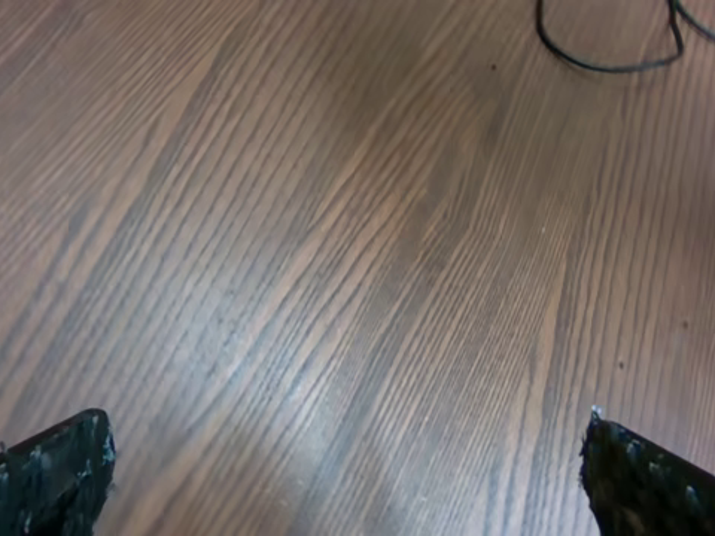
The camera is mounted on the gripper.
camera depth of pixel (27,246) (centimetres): 26.8
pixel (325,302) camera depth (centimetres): 29.2
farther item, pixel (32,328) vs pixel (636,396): pixel (636,396)
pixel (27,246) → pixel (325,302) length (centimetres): 17.0
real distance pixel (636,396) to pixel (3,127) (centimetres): 43.0
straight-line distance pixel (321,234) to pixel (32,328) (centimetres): 16.7
